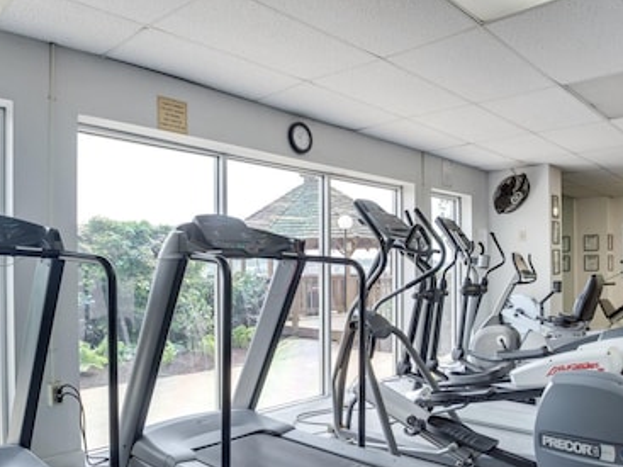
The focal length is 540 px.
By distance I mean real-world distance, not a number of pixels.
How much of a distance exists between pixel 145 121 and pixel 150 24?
730 mm

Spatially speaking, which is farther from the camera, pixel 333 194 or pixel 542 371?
pixel 333 194

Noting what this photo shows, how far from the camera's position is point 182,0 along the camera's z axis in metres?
2.63

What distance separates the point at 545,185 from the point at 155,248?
195 inches

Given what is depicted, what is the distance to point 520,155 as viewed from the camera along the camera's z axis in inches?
247

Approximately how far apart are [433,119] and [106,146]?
271 cm

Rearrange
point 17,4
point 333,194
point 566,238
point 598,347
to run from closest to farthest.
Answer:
point 17,4 < point 598,347 < point 333,194 < point 566,238

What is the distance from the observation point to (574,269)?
32.1 ft

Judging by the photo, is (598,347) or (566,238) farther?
(566,238)

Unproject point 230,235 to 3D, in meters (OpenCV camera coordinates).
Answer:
(-0.39, 0.01, 2.58)

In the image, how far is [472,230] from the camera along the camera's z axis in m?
6.93

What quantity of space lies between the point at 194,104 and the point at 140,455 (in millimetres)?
2289

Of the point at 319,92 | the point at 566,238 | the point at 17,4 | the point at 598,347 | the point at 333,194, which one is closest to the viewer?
the point at 17,4

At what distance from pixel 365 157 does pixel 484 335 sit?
7.01ft

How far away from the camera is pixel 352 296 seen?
207 inches

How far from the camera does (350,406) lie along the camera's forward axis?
339cm

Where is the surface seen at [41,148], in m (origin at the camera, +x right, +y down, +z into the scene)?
(-1.50, -0.47, 2.96)

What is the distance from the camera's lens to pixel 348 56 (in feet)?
11.1

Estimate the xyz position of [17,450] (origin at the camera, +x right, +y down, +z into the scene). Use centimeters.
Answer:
(-140, 104, 243)

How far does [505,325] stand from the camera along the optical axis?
5660 mm

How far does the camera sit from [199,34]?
300 centimetres

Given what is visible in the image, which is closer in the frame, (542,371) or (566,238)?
(542,371)

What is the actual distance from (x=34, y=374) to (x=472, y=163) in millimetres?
5537
